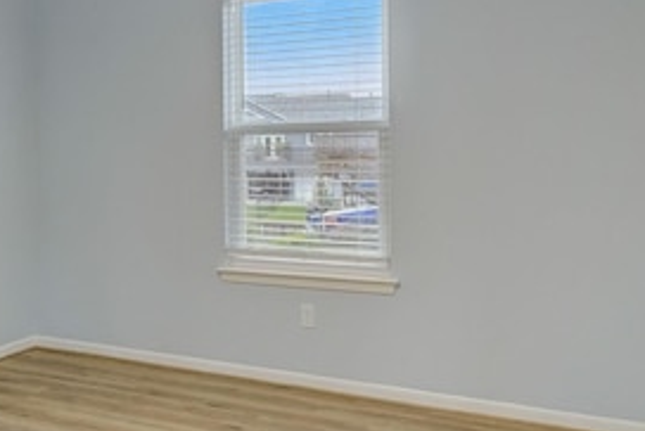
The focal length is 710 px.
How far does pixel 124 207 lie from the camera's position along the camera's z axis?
13.8 feet

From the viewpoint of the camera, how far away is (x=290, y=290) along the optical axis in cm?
385

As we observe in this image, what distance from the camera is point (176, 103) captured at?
4014 millimetres

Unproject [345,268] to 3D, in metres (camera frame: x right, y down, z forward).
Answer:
(0.10, 0.27, 3.74)

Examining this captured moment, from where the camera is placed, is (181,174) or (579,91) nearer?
(579,91)

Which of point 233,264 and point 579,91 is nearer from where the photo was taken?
point 579,91

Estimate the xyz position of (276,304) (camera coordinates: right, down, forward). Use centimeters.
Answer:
(-27, 47, 389)

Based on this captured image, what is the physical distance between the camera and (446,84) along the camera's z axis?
346 cm

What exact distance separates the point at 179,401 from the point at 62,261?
1.38 meters

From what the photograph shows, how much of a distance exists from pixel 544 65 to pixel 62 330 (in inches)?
126

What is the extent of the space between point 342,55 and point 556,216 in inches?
50.5

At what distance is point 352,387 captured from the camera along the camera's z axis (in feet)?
12.3

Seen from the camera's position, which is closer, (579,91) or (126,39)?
(579,91)

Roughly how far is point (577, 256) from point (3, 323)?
3.24 m

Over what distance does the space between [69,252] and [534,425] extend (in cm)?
279

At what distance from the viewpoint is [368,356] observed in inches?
146

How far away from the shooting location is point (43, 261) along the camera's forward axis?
4453 millimetres

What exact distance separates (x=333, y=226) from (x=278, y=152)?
0.50 metres

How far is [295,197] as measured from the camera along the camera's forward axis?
3.85 metres

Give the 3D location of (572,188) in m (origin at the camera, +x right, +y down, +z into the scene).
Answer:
(1.08, -0.13, 3.31)

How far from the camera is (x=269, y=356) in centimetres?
393
